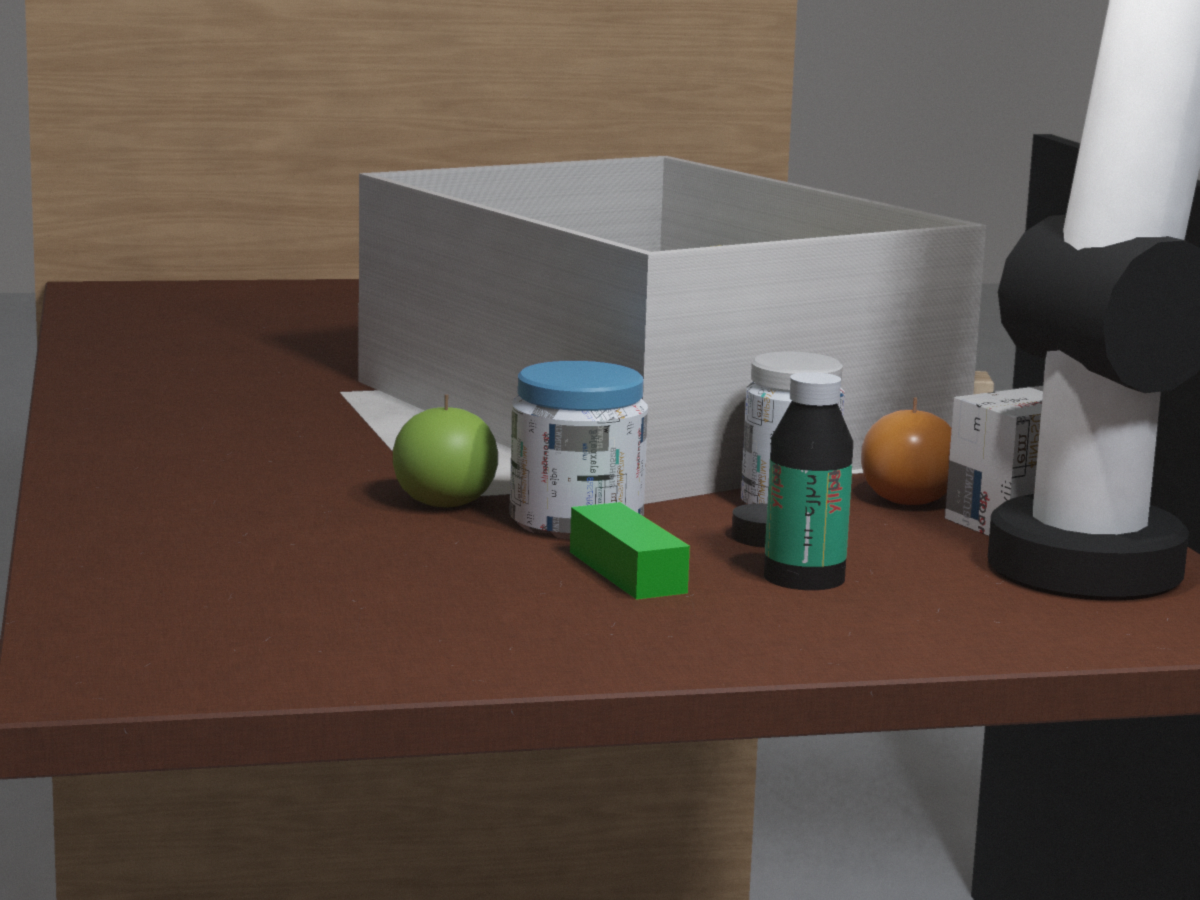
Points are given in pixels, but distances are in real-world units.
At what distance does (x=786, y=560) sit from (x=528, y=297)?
0.345 meters

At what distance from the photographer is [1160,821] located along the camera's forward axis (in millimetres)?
2127

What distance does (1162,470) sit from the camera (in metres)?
2.105

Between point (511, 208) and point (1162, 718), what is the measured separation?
0.807 meters

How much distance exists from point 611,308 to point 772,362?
4.55 inches

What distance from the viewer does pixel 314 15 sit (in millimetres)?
2169

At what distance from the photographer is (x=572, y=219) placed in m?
1.885

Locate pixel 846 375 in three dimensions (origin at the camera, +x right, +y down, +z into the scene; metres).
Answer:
(0.174, -0.053, 1.572)

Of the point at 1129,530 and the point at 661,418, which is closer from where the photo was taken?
the point at 1129,530

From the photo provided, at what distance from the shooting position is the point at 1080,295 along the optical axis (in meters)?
1.297

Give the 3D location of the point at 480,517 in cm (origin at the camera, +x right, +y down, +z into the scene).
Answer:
(-7.8, 4.4, 145.6)

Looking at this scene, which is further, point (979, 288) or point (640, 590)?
point (979, 288)

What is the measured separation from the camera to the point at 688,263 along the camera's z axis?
147.1 centimetres

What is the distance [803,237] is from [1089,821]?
2.696 feet

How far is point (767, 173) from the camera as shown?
2.308 metres

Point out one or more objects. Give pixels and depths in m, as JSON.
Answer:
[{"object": "jar", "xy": [576, 442], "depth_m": 1.393}, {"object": "bottle", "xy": [809, 488], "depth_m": 1.315}]

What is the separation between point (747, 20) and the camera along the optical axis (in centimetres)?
226.2

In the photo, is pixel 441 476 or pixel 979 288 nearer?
pixel 441 476
